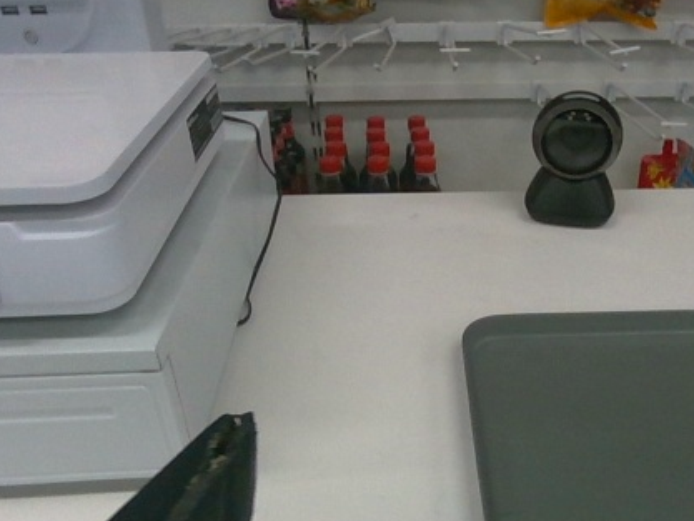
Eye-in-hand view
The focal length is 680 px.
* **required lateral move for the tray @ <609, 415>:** right
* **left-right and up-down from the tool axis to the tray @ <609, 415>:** 11cm right and 24cm down
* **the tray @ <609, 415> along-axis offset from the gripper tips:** 27cm
